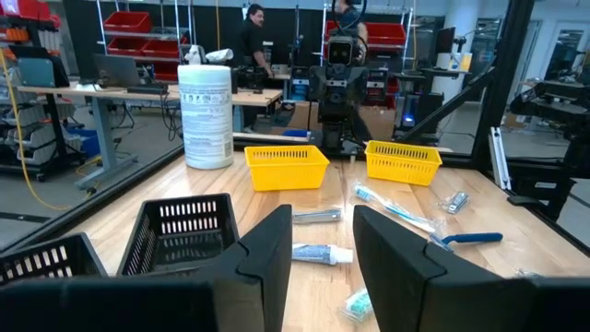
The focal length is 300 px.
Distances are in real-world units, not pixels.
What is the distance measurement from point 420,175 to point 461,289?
61.9cm

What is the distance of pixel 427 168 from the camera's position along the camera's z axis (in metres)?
0.613

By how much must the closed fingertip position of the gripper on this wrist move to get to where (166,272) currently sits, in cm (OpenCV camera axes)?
(-15.1, 9.3, 21.1)

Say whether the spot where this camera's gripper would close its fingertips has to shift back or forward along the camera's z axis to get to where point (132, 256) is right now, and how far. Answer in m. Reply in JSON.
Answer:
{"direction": "forward", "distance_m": 0.185}

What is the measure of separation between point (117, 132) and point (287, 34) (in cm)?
269.1

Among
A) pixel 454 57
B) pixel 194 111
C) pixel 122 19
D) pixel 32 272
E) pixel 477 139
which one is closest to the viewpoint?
pixel 32 272

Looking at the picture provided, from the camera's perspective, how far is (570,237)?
1.491ft

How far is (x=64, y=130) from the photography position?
2.835 meters

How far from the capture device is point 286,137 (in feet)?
2.826

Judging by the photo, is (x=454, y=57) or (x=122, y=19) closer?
(x=454, y=57)

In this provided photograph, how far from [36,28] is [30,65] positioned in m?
0.406

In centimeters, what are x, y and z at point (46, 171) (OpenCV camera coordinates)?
(-228.0, 2.7, 268.4)

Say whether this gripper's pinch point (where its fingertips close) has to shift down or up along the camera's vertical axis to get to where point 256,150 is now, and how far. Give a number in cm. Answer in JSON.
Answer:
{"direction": "up", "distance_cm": 5.8}

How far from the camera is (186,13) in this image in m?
4.838

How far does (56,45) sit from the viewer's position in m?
2.496

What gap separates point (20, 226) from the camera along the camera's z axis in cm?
197.1

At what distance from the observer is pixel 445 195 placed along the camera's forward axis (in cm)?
58.6

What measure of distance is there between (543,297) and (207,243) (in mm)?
397

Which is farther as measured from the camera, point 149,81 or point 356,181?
point 149,81

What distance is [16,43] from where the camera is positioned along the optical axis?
2.260 meters

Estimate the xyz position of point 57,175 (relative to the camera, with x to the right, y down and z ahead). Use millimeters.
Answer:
(-2232, 62, 2750)

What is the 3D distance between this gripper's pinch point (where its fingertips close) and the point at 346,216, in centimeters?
38.8

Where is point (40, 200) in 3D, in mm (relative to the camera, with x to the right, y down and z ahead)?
(-1996, 245, 2291)

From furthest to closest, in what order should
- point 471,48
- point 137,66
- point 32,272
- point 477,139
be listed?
point 471,48 → point 137,66 → point 477,139 → point 32,272

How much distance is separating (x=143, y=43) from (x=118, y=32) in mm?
401

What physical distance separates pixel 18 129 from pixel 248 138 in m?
2.285

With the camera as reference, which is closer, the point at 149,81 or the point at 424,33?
the point at 149,81
